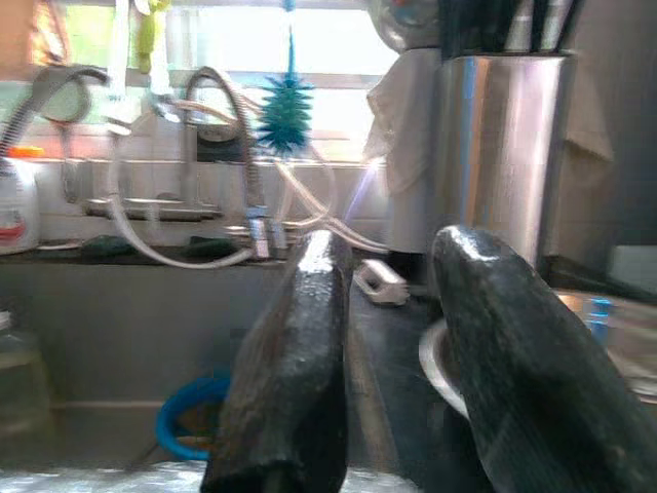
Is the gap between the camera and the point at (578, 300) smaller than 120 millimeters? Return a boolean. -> false
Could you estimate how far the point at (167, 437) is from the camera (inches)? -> 19.1 inches, roughly.
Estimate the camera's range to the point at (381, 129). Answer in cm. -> The point at (381, 129) sits about 56.0 centimeters away.
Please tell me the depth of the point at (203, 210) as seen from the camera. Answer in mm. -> Close to 559 millimeters.
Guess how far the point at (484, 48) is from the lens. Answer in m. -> 0.373 meters, roughly.
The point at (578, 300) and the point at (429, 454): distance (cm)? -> It comes to 16.1 centimeters.
